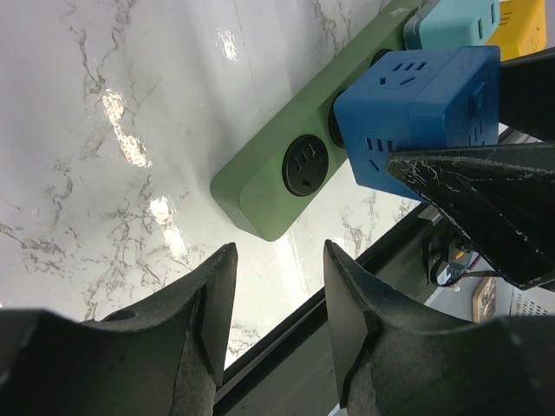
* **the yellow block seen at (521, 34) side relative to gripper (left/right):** right
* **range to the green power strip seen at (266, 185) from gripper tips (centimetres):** 4.9
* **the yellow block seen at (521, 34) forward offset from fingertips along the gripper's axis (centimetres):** 22.9
